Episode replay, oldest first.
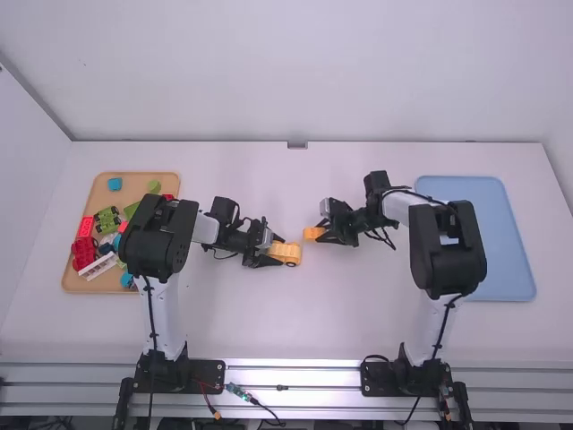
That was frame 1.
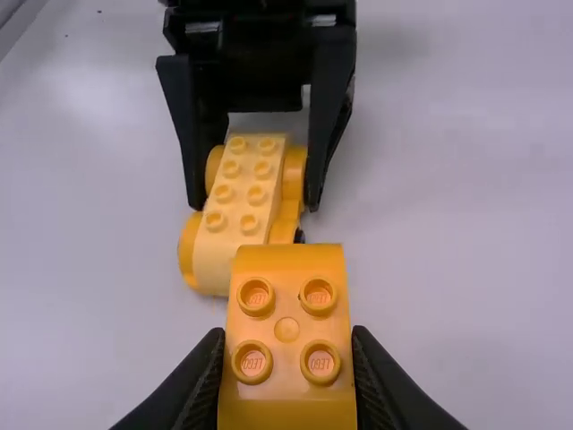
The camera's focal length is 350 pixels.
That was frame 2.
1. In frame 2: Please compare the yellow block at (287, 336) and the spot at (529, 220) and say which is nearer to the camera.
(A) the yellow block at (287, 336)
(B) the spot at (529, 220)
(A)
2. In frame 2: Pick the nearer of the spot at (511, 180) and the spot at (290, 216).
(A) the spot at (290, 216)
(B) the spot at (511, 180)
(A)
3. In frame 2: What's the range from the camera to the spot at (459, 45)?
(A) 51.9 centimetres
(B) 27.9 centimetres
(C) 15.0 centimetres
(B)
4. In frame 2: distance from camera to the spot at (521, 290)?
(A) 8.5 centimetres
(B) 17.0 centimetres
(B)
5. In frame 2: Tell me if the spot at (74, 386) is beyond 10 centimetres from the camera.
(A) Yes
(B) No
(A)
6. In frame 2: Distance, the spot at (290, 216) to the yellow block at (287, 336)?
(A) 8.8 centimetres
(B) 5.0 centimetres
(A)
